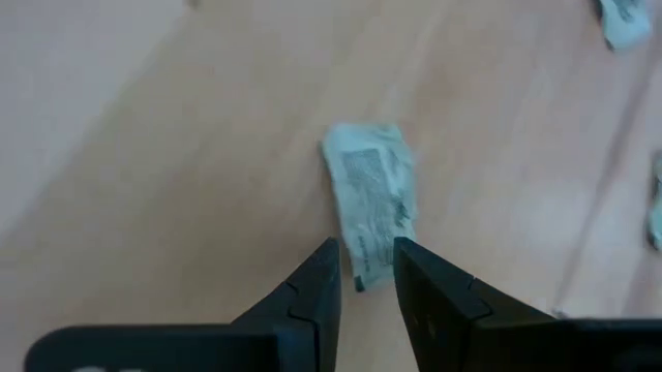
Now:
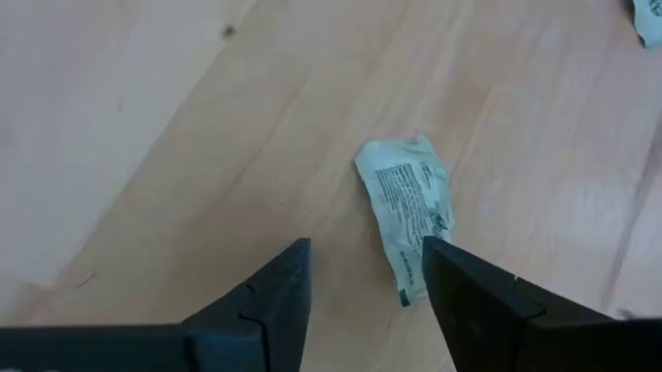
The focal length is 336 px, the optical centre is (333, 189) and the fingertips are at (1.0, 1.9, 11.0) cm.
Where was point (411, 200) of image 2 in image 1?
[374, 185]
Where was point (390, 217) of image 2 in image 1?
[352, 200]
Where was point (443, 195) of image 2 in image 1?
[407, 184]
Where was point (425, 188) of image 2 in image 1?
[390, 175]
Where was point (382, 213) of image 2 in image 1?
[344, 195]
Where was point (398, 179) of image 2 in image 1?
[364, 163]
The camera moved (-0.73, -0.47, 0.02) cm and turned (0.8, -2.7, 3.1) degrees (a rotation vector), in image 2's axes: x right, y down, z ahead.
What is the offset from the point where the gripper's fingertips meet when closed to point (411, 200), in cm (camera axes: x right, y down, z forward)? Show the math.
Match in image 1: (374, 185)
Lens distortion: small
Without the rotation = (374, 185) rotated by (-0.8, 2.7, -3.1) degrees = (390, 187)
Parallax in x = 390 - 411 = -21 px
Pixels from centre = 390 - 333 = 57 px
Depth = (focal length × move right - pixels from centre × move ahead) / parallax = (336 × (-0.73) - 57 × 0.02) / (-21) = (-245.28 - 1.14) / (-21) = -246.42 / (-21) = 11.7 cm
Right of the camera = (x - centre x) × depth / focal length = (411 - 333) × 11.7 / 336 = 2.7 cm
Down from the camera = (y - centre y) × depth / focal length = (200 - 189) × 11.7 / 336 = 0.4 cm
From the fingertips = (right, down, depth) - fingertips = (2.7, 0.4, 11.7) - (1.0, 1.9, 11.0) = (1.7, -1.5, 0.7) cm
Is that point where the fingertips would close? maybe
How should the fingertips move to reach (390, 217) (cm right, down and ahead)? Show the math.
Match in image 1: (352, 200)
Lens distortion: small
Without the rotation = (352, 200) rotated by (-0.8, 2.7, -3.1) degrees = (369, 203)
Parallax in x = 369 - 390 = -21 px
Pixels from centre = 369 - 333 = 36 px
Depth = (focal length × move right - pixels from centre × move ahead) / parallax = (336 × (-0.73) - 36 × 0.02) / (-21) = (-245.28 - 0.72) / (-21) = -246 / (-21) = 11.7 cm
Right of the camera = (x - centre x) × depth / focal length = (390 - 333) × 11.7 / 336 = 2.0 cm
Down from the camera = (y - centre y) × depth / focal length = (217 - 189) × 11.7 / 336 = 1.0 cm
From the fingertips = (right, down, depth) - fingertips = (2.0, 1.0, 11.7) - (1.0, 1.9, 11.0) = (1.0, -0.9, 0.7) cm
Is that point where the fingertips would close? maybe
